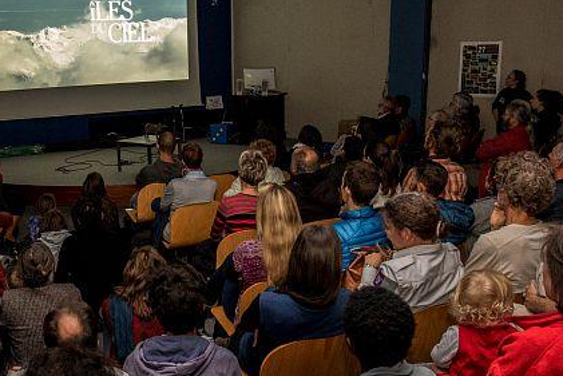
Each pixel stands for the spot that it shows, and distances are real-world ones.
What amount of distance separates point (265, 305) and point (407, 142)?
5.76 metres

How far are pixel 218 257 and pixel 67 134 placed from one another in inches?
292

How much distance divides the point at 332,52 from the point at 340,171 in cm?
592

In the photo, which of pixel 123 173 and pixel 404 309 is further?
pixel 123 173

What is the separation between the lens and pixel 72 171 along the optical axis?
30.3ft

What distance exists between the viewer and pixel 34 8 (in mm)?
10297

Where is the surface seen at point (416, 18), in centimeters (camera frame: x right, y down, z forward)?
(176, -233, 1023)

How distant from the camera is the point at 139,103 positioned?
1166 centimetres

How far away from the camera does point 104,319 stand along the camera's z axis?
11.2 ft

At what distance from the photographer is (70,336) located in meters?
2.44

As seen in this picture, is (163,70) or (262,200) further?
(163,70)

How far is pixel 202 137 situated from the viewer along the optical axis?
12190mm

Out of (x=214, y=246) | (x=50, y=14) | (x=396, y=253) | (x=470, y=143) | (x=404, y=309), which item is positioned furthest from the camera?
(x=50, y=14)

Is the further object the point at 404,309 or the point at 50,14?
the point at 50,14

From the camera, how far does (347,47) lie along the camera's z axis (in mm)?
11263

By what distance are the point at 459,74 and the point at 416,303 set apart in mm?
7321

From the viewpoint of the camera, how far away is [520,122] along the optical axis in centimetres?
775

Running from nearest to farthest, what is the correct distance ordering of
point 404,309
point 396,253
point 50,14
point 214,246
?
point 404,309, point 396,253, point 214,246, point 50,14

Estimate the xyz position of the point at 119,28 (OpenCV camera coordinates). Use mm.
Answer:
(-2702, -2653, 11200)

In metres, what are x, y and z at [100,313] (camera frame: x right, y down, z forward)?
(-0.99, 0.69, 3.61)

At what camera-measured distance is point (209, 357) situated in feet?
7.43

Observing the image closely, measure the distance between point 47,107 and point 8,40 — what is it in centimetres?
122

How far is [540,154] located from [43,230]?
17.0 feet
